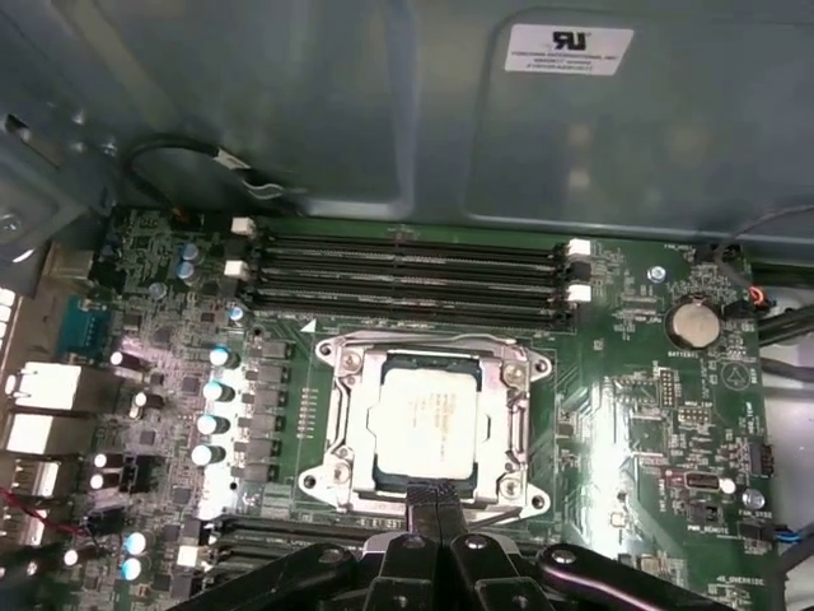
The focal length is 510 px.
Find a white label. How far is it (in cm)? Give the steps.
Position in the image: (566, 50)
Opposite edges: (508, 47), (623, 53)
Apparent span = sqrt((623 - 508)^2 + (53 - 47)^2) = 115 px
Physical span ≈ 3.0 cm
Distance from the camera = focal length * physical span / apparent span = 510 * 3.0 / 115 = 13.3 cm
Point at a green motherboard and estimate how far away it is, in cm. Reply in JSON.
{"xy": [649, 461], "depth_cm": 20.9}
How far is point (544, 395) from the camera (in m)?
0.216
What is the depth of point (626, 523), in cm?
20.3
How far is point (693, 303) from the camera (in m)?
0.219
